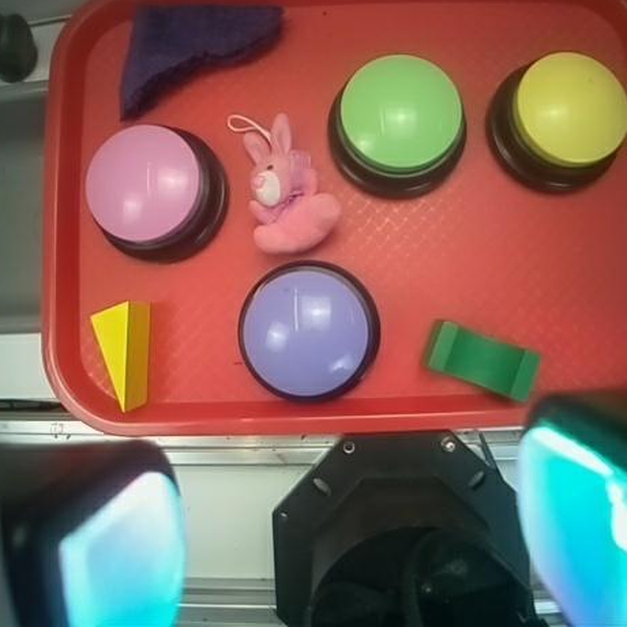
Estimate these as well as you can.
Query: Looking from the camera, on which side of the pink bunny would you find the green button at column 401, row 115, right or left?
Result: right
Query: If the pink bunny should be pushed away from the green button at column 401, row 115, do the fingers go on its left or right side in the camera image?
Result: right
